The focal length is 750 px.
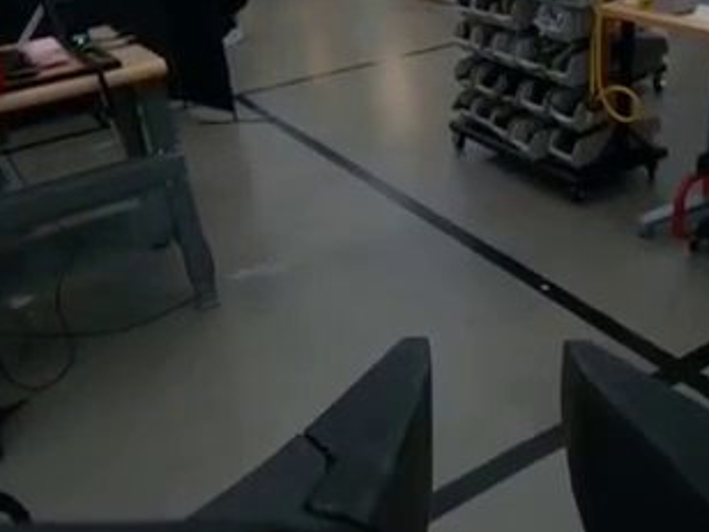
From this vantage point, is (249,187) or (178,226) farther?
(249,187)

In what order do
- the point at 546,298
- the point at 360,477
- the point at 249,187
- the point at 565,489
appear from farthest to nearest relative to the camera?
the point at 249,187 > the point at 546,298 > the point at 565,489 > the point at 360,477

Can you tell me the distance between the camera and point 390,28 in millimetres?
5260

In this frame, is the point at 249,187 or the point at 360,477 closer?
the point at 360,477

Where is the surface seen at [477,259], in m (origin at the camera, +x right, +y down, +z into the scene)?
(0.427, -0.025, 2.545)

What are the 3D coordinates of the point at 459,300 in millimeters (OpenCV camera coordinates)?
(335, 108, 2352)

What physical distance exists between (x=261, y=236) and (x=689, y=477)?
2.88 m

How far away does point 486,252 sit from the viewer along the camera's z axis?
2585 millimetres

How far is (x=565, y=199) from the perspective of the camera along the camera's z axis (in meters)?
2.85

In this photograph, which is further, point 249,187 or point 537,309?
point 249,187

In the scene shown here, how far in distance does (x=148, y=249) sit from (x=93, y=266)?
19.2 cm

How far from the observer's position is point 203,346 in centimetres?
233.7

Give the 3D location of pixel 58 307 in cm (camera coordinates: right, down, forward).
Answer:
(-97.9, 13.6, 259.2)

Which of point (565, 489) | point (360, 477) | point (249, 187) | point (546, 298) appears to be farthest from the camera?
point (249, 187)

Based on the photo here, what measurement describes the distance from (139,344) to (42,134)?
1.78 meters

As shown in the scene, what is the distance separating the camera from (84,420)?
6.930 ft

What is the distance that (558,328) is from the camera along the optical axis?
215.9cm

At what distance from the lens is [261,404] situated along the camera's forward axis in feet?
6.76

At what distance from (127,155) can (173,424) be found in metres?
0.85

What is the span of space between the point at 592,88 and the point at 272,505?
2.62 meters

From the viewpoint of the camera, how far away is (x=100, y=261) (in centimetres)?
263.1

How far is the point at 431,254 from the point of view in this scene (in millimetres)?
2619

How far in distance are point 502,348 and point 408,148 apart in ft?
5.28
